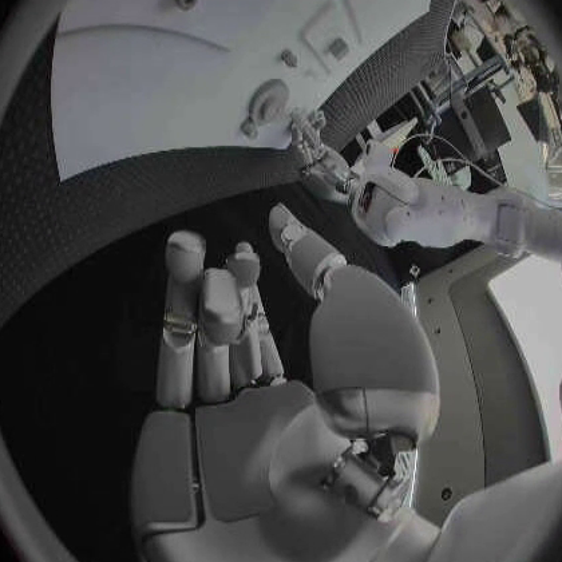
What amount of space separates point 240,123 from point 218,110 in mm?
48

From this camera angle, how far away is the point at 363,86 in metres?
0.281

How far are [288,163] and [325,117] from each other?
0.152 metres

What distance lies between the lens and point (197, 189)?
27.9cm

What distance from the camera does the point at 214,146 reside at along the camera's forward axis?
222 millimetres

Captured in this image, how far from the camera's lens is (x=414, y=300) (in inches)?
93.77

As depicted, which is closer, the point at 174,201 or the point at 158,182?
the point at 158,182

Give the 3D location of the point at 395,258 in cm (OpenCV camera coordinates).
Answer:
(188.9, -29.0, 258.9)

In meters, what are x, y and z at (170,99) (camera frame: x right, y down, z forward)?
(-0.102, -0.132, 0.113)

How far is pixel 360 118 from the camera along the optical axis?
0.440m

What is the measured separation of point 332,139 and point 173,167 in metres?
0.481

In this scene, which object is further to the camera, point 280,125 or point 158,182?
point 280,125

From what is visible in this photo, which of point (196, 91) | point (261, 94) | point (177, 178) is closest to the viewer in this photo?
point (196, 91)

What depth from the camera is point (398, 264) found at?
8.538 ft

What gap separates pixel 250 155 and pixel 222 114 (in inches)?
5.50

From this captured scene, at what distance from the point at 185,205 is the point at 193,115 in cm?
16.7

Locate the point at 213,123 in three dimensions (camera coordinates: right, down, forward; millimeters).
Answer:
(-84, -153, 178)

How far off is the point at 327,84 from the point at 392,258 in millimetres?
2975

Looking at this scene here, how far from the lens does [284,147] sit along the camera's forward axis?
1.150 feet

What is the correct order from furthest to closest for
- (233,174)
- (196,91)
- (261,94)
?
(233,174)
(261,94)
(196,91)

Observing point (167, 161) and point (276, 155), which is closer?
point (167, 161)

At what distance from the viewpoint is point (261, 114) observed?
0.651 feet

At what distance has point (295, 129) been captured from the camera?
0.926 feet
